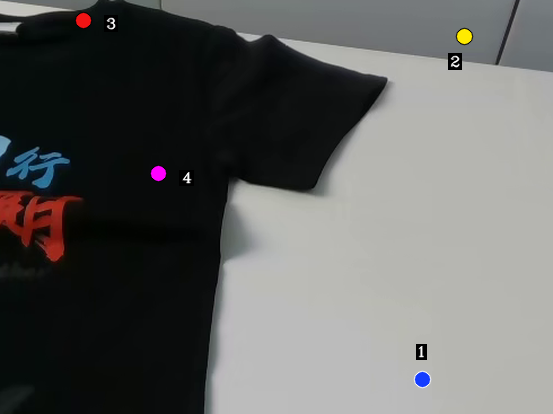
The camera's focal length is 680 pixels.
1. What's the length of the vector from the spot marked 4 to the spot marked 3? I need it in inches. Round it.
8 inches
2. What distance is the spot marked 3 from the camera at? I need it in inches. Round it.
23 inches
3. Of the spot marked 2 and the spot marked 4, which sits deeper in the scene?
The spot marked 2
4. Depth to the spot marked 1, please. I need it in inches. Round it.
16 inches
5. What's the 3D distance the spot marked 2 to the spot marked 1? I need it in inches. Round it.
18 inches
